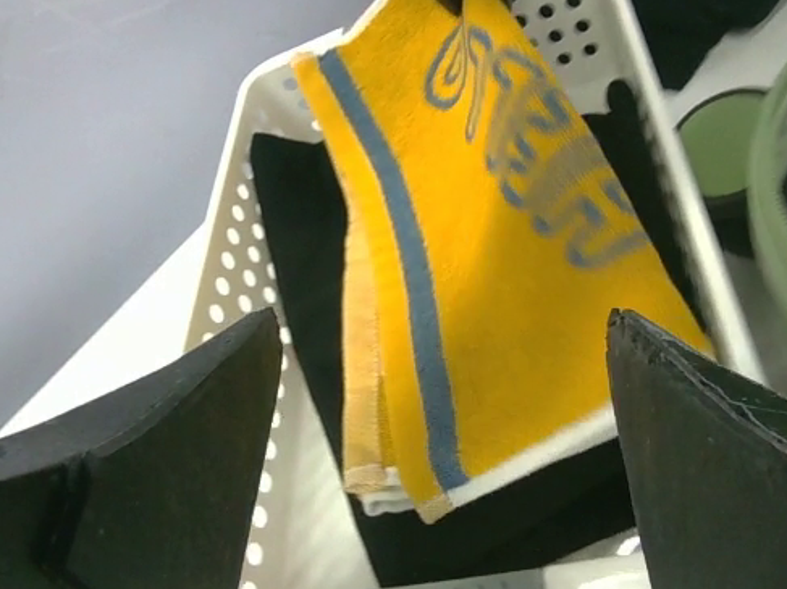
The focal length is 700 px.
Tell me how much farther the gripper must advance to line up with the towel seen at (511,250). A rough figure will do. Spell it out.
seventy-six millimetres
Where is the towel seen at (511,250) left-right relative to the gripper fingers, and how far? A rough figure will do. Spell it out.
twenty-four millimetres right
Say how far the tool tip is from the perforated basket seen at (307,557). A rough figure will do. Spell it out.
one hundred ninety-three millimetres
